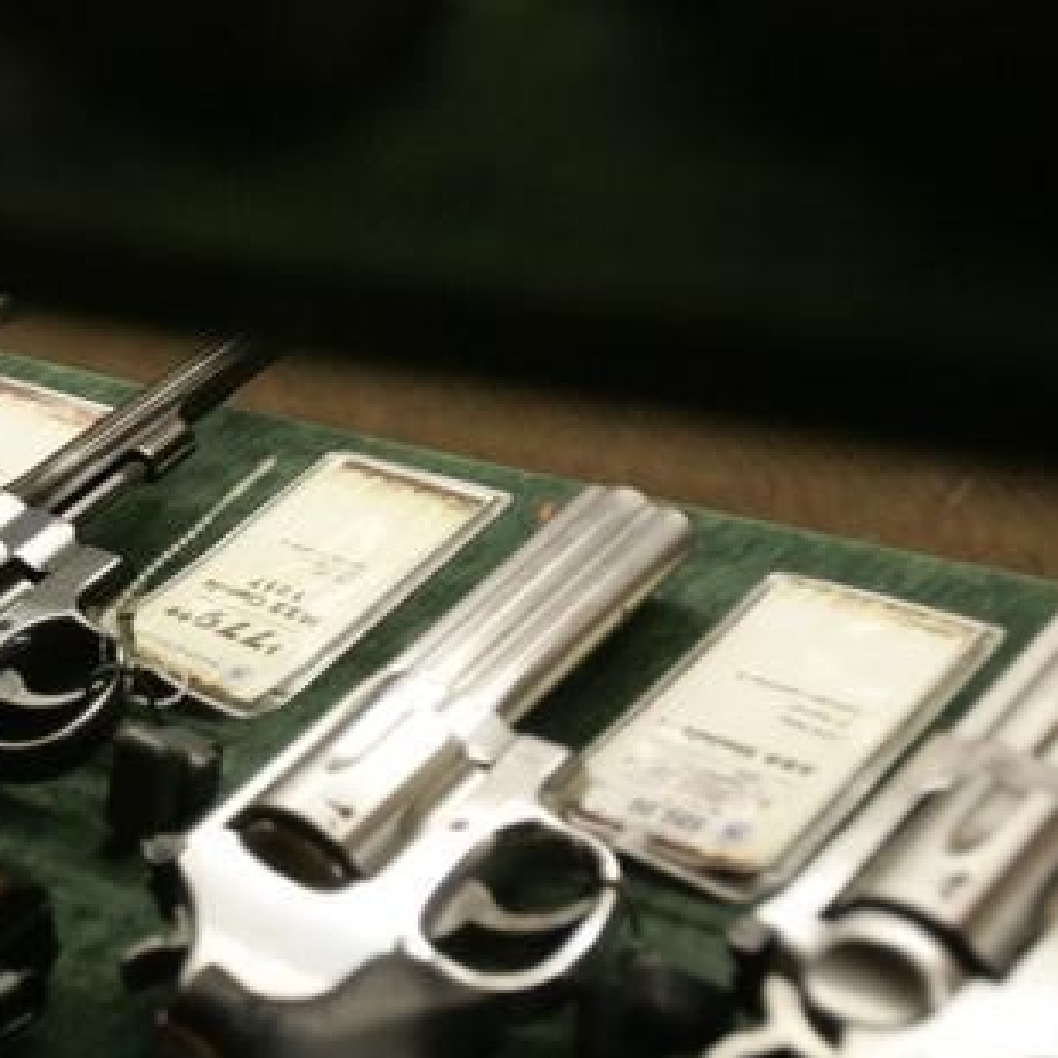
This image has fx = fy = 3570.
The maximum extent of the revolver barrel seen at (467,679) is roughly 12.6 cm.
